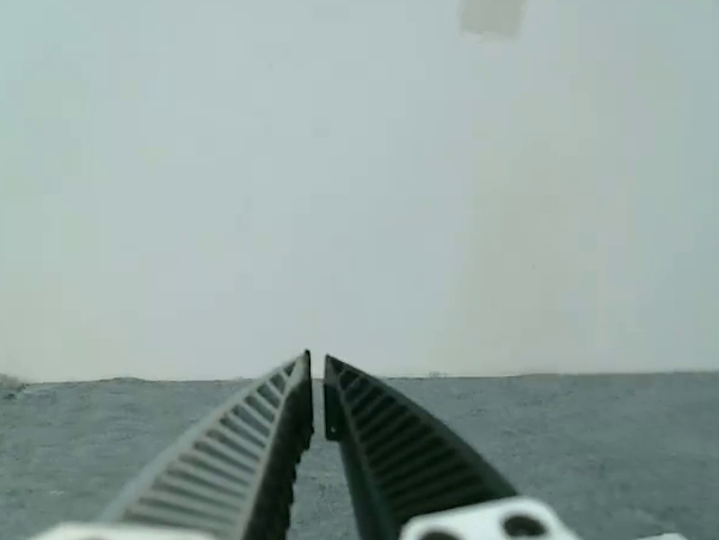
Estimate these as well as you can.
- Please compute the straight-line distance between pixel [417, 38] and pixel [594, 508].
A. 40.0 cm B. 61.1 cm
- A
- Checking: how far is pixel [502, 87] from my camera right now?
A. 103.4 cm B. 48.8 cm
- B
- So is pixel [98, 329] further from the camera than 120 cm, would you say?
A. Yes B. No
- B
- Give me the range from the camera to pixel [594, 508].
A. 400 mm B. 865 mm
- A
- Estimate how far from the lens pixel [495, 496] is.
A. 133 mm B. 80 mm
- B
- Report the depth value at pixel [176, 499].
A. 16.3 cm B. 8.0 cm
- B
